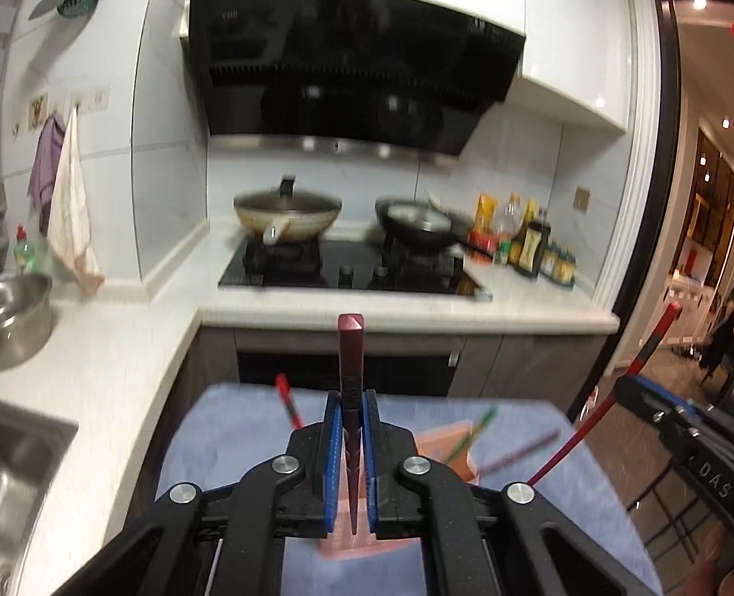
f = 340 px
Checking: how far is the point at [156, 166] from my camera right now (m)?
Roughly 0.653 m
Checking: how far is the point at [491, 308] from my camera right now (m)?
Roughly 0.891 m
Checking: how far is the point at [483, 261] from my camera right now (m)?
Roughly 1.265 m
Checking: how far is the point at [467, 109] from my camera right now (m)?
Roughly 0.947 m
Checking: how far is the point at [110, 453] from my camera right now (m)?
Roughly 0.319 m
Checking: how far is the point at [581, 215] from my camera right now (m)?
Roughly 1.153 m
